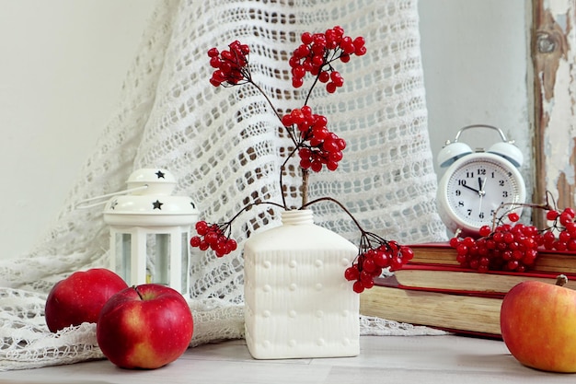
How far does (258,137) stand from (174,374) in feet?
1.60

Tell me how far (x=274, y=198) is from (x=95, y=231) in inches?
13.8

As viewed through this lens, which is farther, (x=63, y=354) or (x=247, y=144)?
(x=247, y=144)

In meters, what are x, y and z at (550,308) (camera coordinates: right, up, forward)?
(0.27, -0.12, 0.67)

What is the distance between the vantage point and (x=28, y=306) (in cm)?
97

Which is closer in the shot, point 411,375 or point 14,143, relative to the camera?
point 411,375

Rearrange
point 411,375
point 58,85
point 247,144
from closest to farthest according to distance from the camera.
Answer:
point 411,375 → point 247,144 → point 58,85

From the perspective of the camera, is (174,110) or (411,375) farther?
(174,110)

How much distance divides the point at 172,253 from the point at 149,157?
0.66ft

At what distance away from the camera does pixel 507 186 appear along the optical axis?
0.98 meters

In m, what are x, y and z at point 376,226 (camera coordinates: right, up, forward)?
(0.15, -0.06, 1.12)

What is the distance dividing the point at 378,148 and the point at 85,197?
0.53 m

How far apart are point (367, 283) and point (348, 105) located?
0.50 meters

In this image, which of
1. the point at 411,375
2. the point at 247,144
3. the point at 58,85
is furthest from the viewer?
the point at 58,85

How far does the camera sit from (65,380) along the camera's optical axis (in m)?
0.66

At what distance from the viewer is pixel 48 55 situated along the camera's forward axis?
146 cm

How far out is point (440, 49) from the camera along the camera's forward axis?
1.24m

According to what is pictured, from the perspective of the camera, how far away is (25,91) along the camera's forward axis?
1460mm

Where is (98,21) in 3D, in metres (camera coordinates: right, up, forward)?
(-0.42, 0.38, 1.44)

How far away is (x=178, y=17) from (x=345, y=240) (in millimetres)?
584

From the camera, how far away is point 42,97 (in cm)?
146

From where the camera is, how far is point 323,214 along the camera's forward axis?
1.15m

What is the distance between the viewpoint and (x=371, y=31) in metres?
1.13
